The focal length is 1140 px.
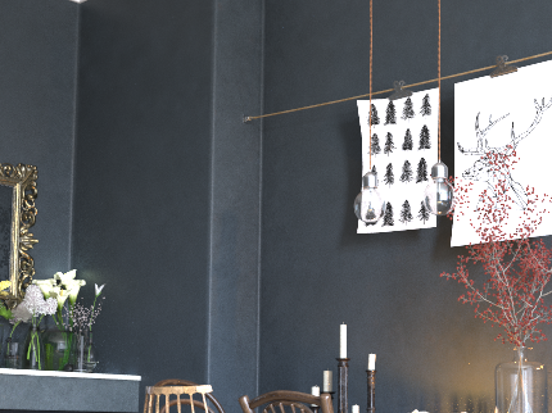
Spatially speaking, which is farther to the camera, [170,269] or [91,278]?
[91,278]

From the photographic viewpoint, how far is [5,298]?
5.53 meters

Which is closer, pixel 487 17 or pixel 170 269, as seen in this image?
pixel 487 17

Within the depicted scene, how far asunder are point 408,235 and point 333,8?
116 cm

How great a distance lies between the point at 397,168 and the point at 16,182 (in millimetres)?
2062

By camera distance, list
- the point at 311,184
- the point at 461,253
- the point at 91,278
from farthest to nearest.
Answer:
the point at 91,278, the point at 311,184, the point at 461,253

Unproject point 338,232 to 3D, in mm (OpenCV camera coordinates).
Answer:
(270, 115, 4932)

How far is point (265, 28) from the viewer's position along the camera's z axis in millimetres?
5479

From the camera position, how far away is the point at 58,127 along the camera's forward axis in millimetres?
5930

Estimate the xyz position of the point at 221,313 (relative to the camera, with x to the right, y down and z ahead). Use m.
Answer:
(-0.24, 0.48, 5.07)

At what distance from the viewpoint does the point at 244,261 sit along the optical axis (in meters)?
5.20

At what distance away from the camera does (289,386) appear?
501cm

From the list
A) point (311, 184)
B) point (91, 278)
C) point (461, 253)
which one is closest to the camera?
point (461, 253)

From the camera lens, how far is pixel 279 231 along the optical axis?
5.21 m

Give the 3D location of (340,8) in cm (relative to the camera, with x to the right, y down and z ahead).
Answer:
(29, -87, 513)

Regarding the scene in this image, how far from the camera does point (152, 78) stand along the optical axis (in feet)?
18.3

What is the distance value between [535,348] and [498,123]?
2.79ft

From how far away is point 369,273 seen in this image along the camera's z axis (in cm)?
476

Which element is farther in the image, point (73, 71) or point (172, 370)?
point (73, 71)

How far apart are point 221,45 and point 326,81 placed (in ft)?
1.75

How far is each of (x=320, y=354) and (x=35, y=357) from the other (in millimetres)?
1357

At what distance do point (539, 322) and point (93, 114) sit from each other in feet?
9.01

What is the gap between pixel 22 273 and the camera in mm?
5658
